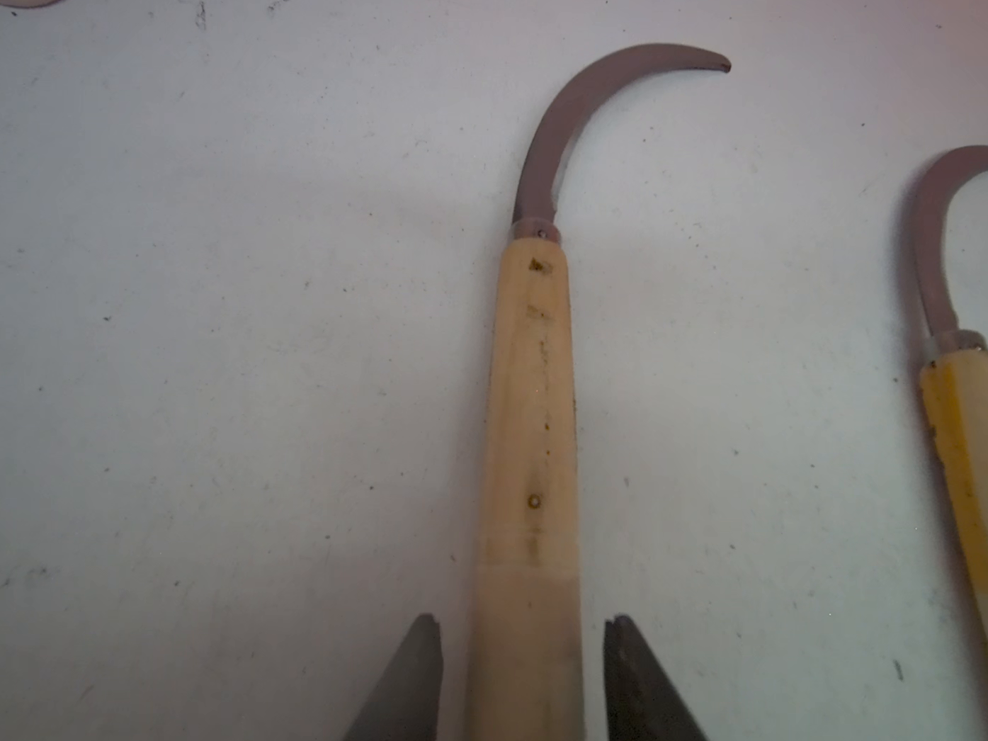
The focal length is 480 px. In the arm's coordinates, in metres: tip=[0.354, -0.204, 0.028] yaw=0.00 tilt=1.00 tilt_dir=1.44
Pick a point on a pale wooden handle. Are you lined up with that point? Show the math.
Pale wooden handle: at (531, 409)
Where the gripper would land if lowered vertically: (518, 640)
Error right in the image ≈ 0.001 m
Error up in the image ≈ 0.045 m
Image right, in the arm's axes = (cos(yaw), sin(yaw)) = (cos(0.00), sin(0.00)) = (1.000, 0.000)
Image up, in the arm's axes = (-sin(yaw), cos(yaw)) = (0.000, 1.000)
Move = error right × image right + error up × image up = 0.001 × (1.000, 0.000) + 0.045 × (0.000, 1.000) = (0.001, 0.045) m
Target = tip + move = (0.354, -0.204) + (0.001, 0.045) = (0.355, -0.159) m
Length of the move = √(0.001² + 0.045²) = 0.045 m
Lined up (within 0.02 m)? 0.045 ≥ 0.02, so no
